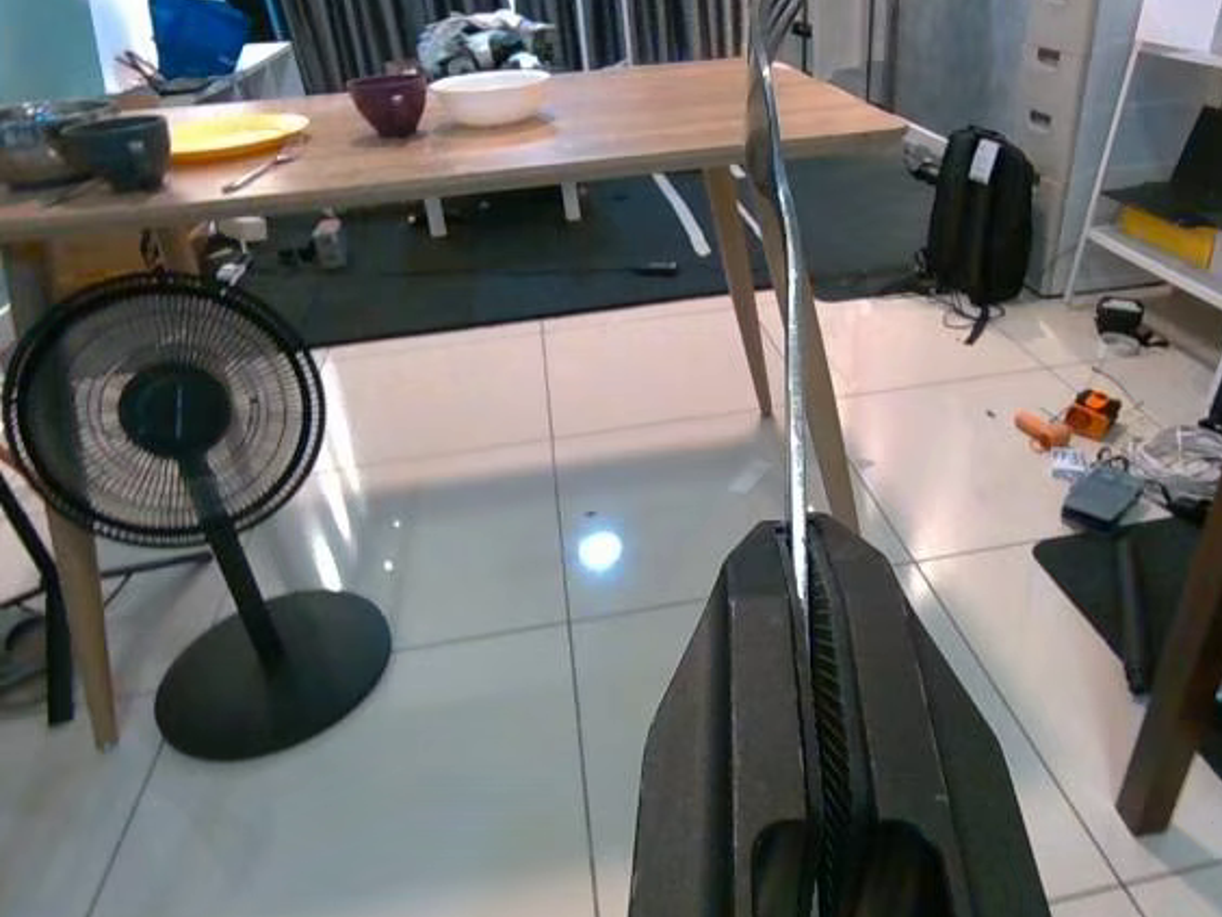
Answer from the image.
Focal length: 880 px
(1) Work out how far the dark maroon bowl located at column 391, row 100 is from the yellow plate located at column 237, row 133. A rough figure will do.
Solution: About 194 millimetres, straight-line.
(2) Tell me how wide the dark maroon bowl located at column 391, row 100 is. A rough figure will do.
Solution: Maybe 74 millimetres.
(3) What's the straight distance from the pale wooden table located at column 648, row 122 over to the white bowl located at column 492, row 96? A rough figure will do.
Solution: That's roughly 183 millimetres.
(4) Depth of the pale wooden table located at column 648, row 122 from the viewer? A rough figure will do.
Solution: About 992 millimetres from the camera.
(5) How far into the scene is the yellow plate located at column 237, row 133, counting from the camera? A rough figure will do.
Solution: The yellow plate located at column 237, row 133 sits about 1017 millimetres away.
